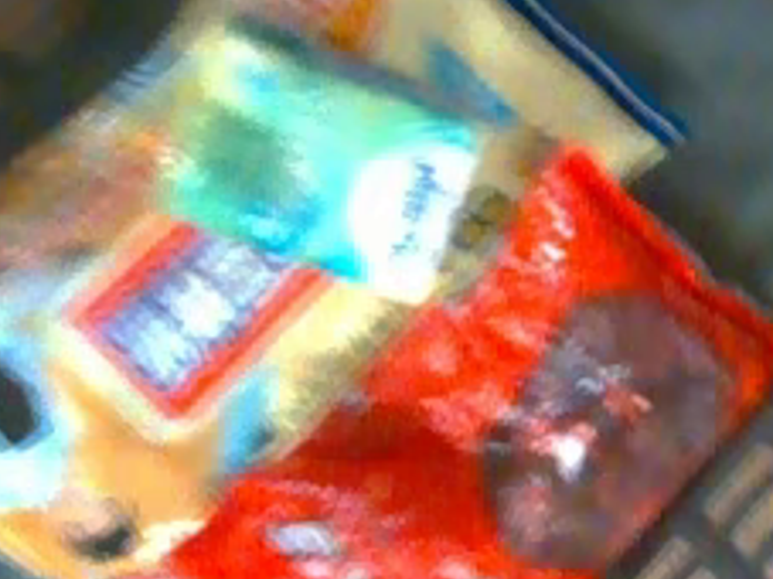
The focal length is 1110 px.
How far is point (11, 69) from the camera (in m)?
0.307
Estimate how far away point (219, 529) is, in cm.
29.1
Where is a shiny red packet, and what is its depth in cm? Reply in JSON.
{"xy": [434, 529], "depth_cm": 28.9}
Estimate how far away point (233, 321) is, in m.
0.294
